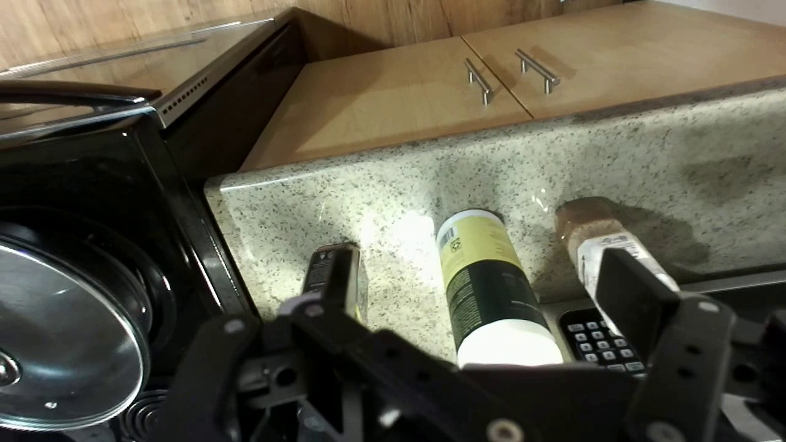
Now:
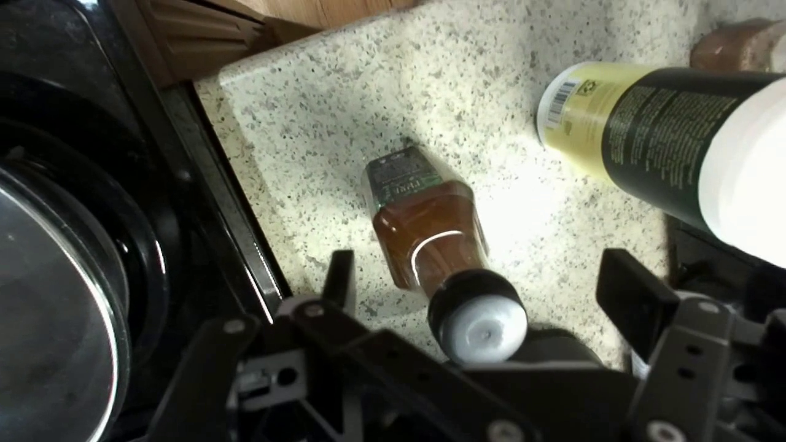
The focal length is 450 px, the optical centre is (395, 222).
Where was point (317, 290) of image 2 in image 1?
[275, 315]
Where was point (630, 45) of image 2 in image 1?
[510, 201]
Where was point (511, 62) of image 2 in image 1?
[421, 202]
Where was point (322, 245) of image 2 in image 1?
[281, 290]
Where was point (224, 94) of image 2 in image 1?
[223, 198]
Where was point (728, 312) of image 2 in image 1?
on the gripper
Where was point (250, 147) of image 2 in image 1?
[238, 229]
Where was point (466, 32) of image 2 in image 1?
[391, 181]
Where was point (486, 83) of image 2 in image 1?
[403, 212]
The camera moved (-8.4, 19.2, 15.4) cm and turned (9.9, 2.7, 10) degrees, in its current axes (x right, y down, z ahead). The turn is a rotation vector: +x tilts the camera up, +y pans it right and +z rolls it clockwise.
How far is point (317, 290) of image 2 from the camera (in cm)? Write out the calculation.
In image 1: (275, 315)
Lens distortion: small
Without the rotation = (275, 315) rotated by (-9.9, -2.7, -10) degrees = (271, 425)
Shift in y = 425 - 290 = 135 px
Pixels from centre = 425 - 222 = 203 px
Depth = (focal length * move down - pixels from centre * move ahead) / shift = (450 * 19.2 - 203 * 15.4) / 135 = (8640 - 3126.2) / 135 = 5513.8 / 135 = 40.8 cm
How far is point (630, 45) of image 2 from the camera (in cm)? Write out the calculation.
In image 1: (510, 201)
Lens distortion: small
Without the rotation = (510, 201) rotated by (-9.9, -2.7, -10) degrees = (489, 261)
Shift in y = 261 - 45 = 216 px
Pixels from centre = 261 - 222 = 39 px
Depth = (focal length * move down - pixels from centre * move ahead) / shift = (450 * 19.2 - 39 * 15.4) / 216 = (8640 - 600.6) / 216 = 8039.4 / 216 = 37.2 cm
